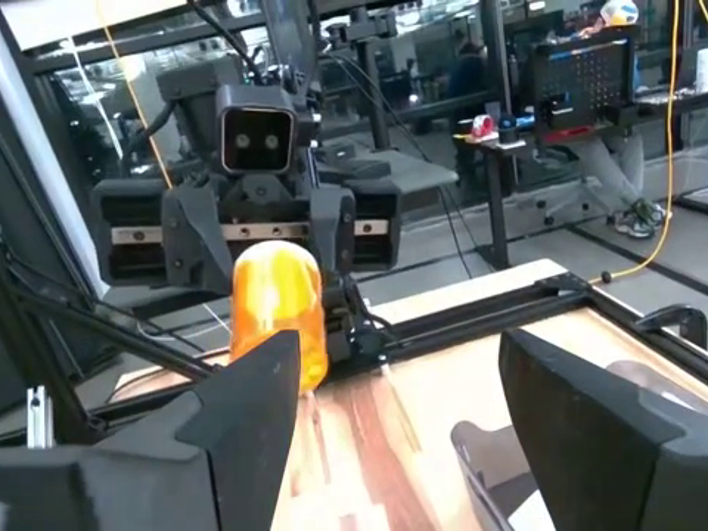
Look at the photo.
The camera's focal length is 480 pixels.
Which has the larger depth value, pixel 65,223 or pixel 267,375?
Pixel 65,223.
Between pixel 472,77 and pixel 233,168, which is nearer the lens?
Pixel 233,168.
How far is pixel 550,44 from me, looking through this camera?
About 195 cm.
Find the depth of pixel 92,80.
About 309 cm.
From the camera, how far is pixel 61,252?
About 291 cm.
